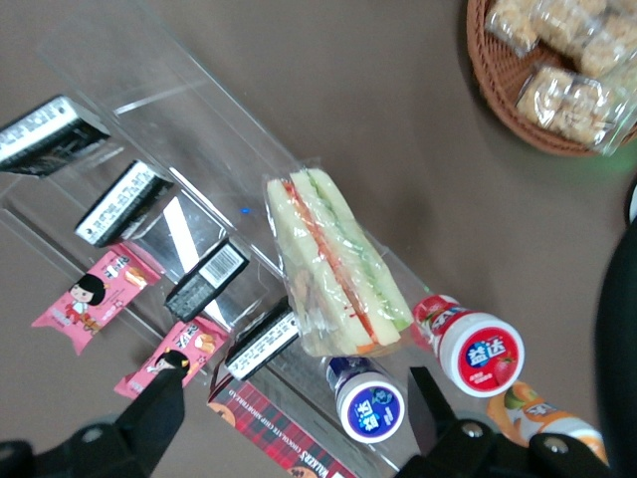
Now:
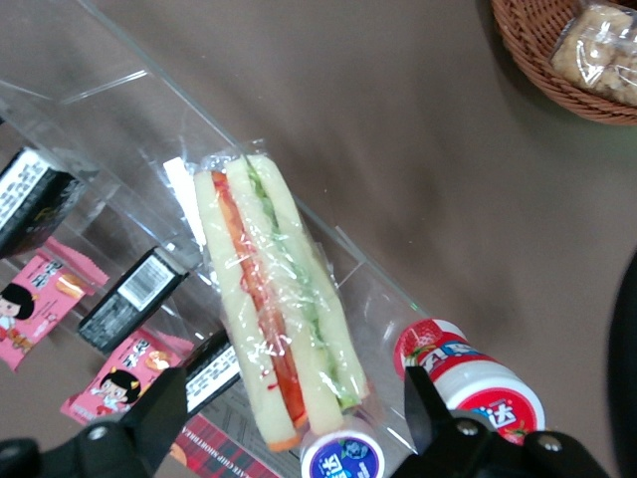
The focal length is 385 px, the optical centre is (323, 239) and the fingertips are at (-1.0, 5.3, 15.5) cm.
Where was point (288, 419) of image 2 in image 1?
[366, 333]
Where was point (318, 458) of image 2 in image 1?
[354, 403]
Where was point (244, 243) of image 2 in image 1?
[315, 228]
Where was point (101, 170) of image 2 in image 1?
[175, 183]
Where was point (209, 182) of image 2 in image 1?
[281, 187]
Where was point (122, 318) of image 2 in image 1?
[201, 294]
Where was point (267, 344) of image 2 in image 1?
[344, 290]
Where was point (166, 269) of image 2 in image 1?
[238, 255]
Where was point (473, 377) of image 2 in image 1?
[474, 321]
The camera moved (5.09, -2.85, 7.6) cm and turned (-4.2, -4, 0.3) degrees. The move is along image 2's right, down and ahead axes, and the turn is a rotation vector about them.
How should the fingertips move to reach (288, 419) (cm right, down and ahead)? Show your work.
Match in image 1: (366, 333)
Lens distortion: small
With the camera's turn undone = (366, 333) rotated by (4.2, 4, -0.3) degrees = (393, 304)
Parallax in y = 304 - 419 = -115 px
Pixels from centre = 304 - 239 = 65 px
Depth = (focal length * move down - pixels from centre * move ahead) / parallax = (385 * (-2.85) - 65 * 7.6) / (-115) = (-1097.25 - 494) / (-115) = -1591.25 / (-115) = 13.8 cm
Right of the camera = (x - centre x) * depth / focal length = (288 - 323) * 13.8 / 385 = -1.3 cm
Down from the camera = (y - centre y) * depth / focal length = (419 - 239) * 13.8 / 385 = 6.5 cm
From the fingertips = (right, down, depth) - fingertips = (-1.3, 6.5, 13.8) - (-1.0, 5.3, 15.5) = (-0.3, 1.2, -1.7) cm
Would closing now pinch that exact spot? yes
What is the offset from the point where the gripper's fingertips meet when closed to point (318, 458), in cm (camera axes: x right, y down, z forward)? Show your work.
Match in image 1: (354, 403)
Lens distortion: small
With the camera's turn undone = (354, 403) rotated by (4.2, 4, -0.3) degrees = (381, 372)
Parallax in y = 372 - 458 = -86 px
Pixels from centre = 372 - 239 = 133 px
Depth = (focal length * move down - pixels from centre * move ahead) / parallax = (385 * (-2.85) - 133 * 7.6) / (-86) = (-1097.25 - 1010.8) / (-86) = -2108.05 / (-86) = 24.5 cm
Right of the camera: about -0.3 cm
Down from the camera: about 14.1 cm
From the fingertips = (right, down, depth) - fingertips = (-0.3, 14.1, 24.5) - (-1.0, 5.3, 15.5) = (0.7, 8.8, 9.0) cm
Would closing now pinch that exact spot? no
